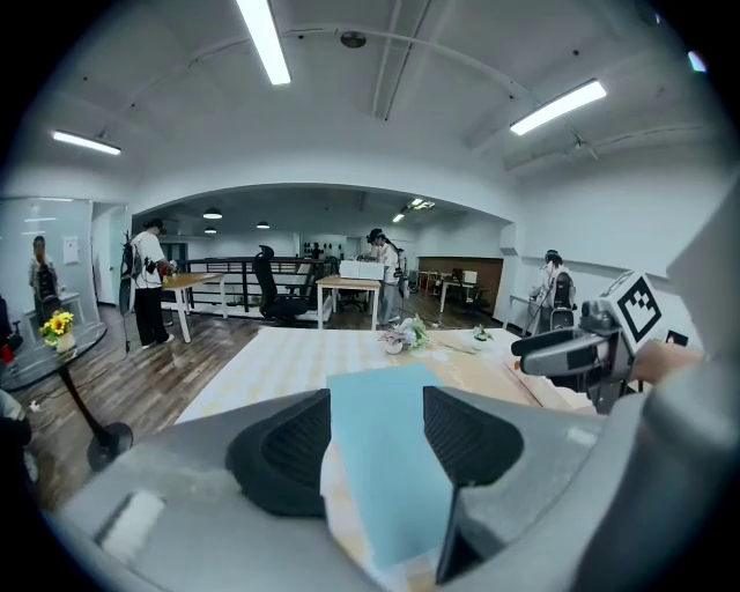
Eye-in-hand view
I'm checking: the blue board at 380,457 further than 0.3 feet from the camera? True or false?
true
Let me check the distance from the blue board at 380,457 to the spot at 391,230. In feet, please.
18.1
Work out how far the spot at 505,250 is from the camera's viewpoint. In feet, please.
9.7
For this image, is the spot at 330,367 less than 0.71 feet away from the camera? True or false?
false
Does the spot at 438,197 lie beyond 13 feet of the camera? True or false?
false
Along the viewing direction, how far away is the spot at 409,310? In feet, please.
12.6
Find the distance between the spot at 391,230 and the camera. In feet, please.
16.7
